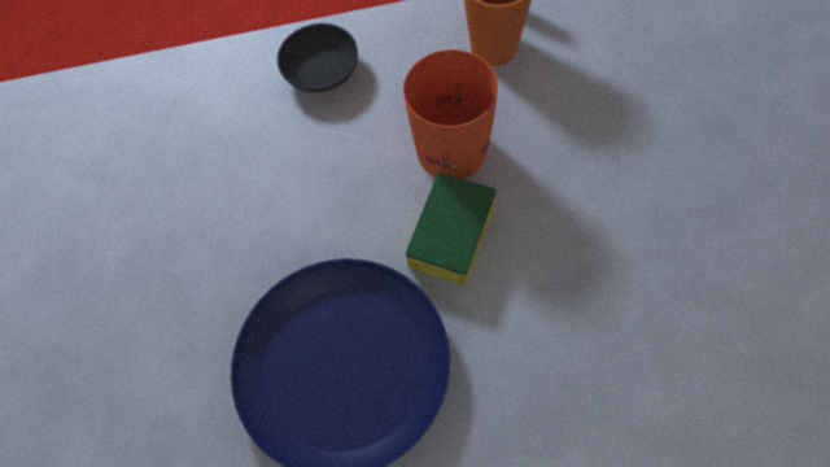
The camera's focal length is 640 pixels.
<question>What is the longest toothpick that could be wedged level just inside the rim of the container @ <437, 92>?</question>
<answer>about 8 cm</answer>
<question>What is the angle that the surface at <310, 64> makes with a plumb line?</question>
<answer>about 90 degrees</answer>
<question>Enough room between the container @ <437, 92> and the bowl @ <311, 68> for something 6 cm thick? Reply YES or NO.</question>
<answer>YES</answer>
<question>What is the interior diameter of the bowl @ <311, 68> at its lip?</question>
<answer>about 9 cm</answer>
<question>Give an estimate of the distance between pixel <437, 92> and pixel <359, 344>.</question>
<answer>about 26 cm</answer>
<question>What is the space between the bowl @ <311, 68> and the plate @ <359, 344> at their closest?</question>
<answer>about 20 cm</answer>
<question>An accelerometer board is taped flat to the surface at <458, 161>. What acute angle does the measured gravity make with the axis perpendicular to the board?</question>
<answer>about 86 degrees</answer>
